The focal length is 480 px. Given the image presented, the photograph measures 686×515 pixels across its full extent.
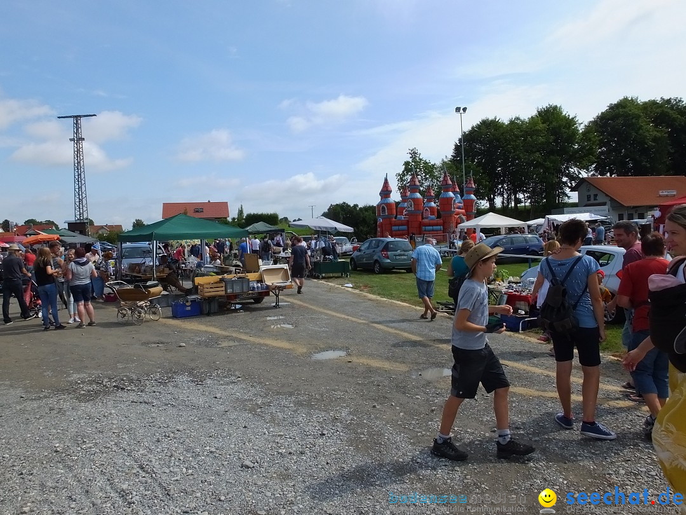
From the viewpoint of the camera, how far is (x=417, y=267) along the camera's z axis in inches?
370

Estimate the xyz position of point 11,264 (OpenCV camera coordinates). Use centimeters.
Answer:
(-694, 15, 1011)

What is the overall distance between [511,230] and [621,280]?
1539 inches

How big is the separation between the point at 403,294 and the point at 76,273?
805 cm

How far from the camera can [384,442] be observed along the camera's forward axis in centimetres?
393

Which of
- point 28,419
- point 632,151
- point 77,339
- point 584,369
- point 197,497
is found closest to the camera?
point 197,497

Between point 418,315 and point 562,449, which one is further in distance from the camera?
point 418,315

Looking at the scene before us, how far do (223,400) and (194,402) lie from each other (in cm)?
30

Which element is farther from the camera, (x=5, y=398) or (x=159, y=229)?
(x=159, y=229)

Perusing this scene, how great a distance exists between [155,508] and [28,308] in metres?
10.5

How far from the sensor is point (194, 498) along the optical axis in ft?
10.5

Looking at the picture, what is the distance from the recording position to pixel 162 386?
18.3 feet

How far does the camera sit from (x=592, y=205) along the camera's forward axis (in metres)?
50.8

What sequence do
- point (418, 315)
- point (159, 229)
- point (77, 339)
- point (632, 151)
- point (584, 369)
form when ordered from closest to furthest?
point (584, 369) → point (77, 339) → point (418, 315) → point (159, 229) → point (632, 151)

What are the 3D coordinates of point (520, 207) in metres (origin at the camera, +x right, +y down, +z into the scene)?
(24.70, -6.94, 67.12)

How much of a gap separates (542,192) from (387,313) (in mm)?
52291

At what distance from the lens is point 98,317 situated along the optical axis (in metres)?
11.1

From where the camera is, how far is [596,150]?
56906mm

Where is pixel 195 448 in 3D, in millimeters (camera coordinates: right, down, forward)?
(-1194, 1550, 3920)

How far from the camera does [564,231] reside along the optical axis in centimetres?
397

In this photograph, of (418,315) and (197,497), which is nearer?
(197,497)

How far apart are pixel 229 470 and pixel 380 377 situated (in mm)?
2518

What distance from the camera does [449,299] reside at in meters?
12.2
